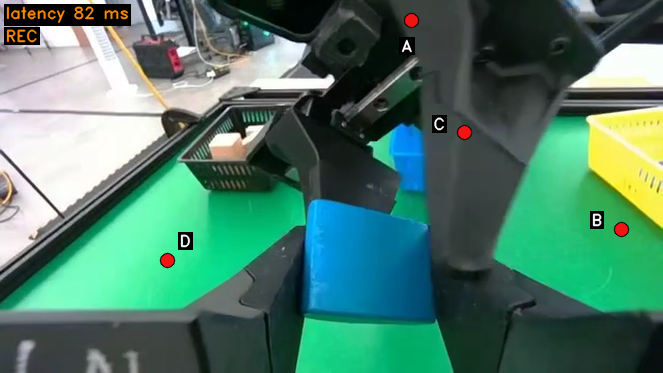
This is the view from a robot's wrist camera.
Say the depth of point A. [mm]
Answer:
That's 92 mm.
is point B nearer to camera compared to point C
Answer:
no
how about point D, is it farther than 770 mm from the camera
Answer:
no
